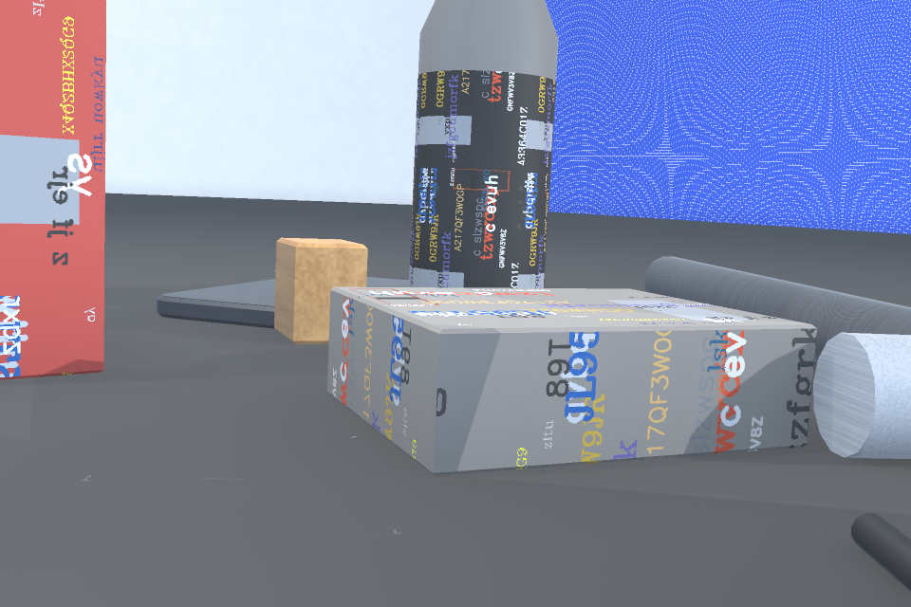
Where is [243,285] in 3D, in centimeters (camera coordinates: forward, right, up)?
(41.5, -9.3, 0.8)

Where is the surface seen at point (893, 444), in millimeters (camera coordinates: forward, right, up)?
(197, 91, -29)

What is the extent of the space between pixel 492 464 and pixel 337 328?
0.227ft

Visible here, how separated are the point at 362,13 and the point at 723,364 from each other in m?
3.89

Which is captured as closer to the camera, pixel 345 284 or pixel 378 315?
pixel 378 315

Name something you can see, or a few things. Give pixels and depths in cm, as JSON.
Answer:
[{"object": "block", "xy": [312, 284], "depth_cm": 31.6}]

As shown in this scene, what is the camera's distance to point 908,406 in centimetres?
19.3

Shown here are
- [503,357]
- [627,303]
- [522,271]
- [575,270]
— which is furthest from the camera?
[575,270]

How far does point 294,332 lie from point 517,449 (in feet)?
0.49

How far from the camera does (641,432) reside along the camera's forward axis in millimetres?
193

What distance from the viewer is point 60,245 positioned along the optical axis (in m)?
0.25

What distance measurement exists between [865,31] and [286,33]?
206.4 cm

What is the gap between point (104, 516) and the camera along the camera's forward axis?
0.485 feet

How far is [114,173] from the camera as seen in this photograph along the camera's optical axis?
3315 mm

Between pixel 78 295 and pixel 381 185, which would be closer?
pixel 78 295

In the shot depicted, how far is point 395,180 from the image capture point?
13.387 ft

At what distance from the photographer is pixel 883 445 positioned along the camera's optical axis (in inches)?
7.77

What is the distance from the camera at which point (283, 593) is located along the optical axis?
0.404 ft
